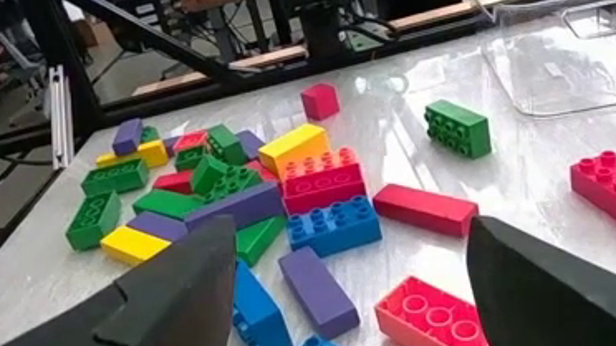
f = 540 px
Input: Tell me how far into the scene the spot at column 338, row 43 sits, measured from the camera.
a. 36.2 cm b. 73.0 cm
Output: b.
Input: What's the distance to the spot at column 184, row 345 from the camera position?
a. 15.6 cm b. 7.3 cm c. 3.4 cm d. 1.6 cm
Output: b.
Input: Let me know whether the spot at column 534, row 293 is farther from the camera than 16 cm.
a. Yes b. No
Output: b.
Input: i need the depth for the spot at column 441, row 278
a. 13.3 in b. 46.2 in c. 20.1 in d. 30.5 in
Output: a.
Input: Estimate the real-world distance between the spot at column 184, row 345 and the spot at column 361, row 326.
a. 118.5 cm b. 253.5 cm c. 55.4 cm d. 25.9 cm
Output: d.
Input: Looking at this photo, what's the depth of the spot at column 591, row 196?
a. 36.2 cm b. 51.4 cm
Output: a.
